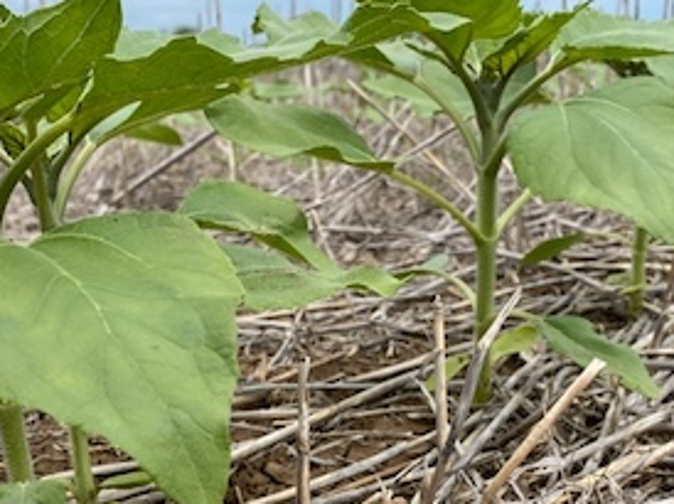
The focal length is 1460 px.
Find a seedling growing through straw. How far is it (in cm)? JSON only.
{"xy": [517, 124], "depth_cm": 63.4}
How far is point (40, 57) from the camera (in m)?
0.468
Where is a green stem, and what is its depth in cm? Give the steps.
Pixel: (485, 266)
Edge pixels: (483, 401), (493, 153)
Size in the image = √((493 − 483)² + (401 − 153)²) = 248 px
Physical size ≈ 12.0 cm
Distance from the camera = focal length × physical size ÷ size in the image = 1460 × 12.0 ÷ 248 = 70.6 cm
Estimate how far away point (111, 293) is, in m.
0.458
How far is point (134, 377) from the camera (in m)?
0.439
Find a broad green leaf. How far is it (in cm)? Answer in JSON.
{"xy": [97, 335], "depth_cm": 44.4}
